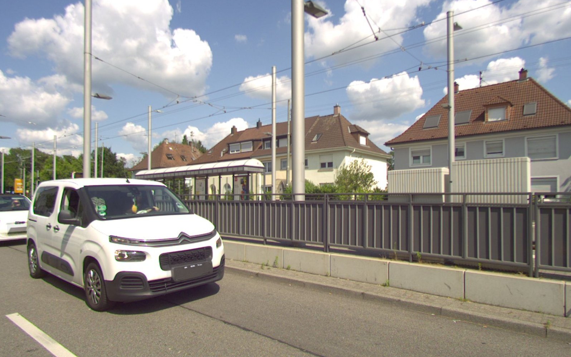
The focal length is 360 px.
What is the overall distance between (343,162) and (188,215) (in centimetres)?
3094

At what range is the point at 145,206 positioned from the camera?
657 cm

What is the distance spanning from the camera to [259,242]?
7.22 m

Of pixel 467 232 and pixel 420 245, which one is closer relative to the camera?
pixel 467 232

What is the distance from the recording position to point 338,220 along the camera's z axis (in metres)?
5.85

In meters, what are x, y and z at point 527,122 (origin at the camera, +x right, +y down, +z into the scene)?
(17.41, -3.88, 26.41)

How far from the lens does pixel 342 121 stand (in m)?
40.7

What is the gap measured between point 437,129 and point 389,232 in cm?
2863

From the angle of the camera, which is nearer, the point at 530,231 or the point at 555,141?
the point at 530,231

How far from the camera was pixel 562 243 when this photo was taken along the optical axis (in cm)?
403

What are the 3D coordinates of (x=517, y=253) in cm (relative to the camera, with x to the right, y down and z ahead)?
(275, 87, 431)

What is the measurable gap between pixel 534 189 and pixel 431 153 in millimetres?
27649

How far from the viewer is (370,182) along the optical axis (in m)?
32.5

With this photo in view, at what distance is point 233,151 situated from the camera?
4709 centimetres

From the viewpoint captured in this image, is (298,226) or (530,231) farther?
(298,226)

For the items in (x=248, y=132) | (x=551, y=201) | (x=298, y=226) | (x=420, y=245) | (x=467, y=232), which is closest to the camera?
(x=551, y=201)

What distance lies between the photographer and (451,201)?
4.78m

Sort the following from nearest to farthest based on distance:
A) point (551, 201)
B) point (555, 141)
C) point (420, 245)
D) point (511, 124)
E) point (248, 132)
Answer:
point (551, 201) < point (420, 245) < point (555, 141) < point (511, 124) < point (248, 132)

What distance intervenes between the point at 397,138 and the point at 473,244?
29.3 m

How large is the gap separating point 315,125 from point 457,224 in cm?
3840

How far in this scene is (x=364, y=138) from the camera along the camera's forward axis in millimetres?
40360

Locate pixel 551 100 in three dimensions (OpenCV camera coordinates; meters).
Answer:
(19.58, -5.54, 27.12)

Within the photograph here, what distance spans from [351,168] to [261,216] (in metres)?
27.5
